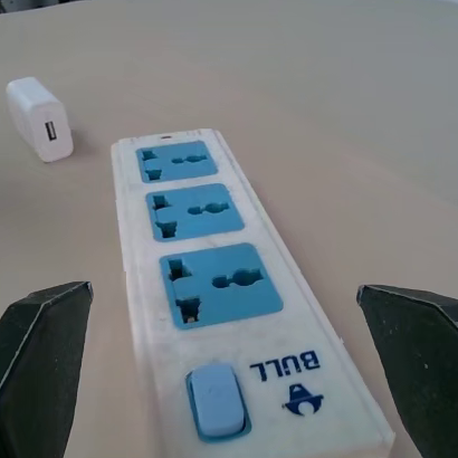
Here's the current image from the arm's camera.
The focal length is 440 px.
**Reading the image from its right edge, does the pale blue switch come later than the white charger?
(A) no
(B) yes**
(A) no

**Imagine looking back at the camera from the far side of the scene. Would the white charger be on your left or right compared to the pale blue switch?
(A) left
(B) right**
(B) right

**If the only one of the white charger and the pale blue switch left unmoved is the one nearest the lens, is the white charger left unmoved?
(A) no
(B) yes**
(A) no

